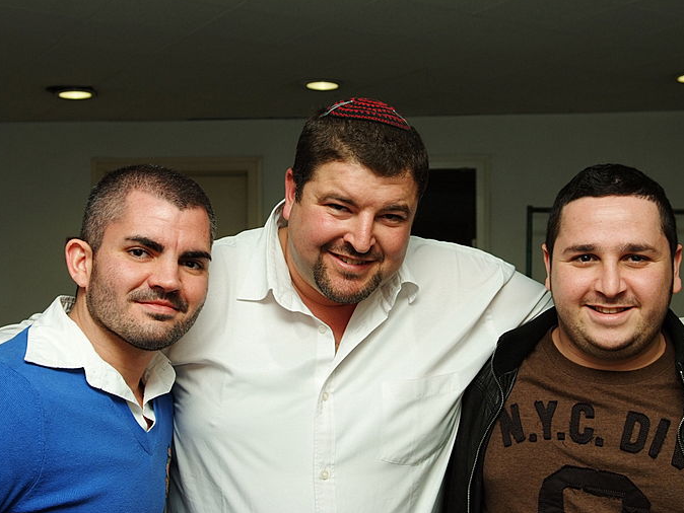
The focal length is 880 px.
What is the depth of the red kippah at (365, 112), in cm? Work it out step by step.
Endpoints: (320, 113), (412, 128)
True size: about 11.9 cm
Apparent size = sqrt((412 - 320)^2 + (128 - 113)^2) = 93 px
Depth = focal length * true size / apparent size = 880 * 11.9 / 93 = 112.6 cm
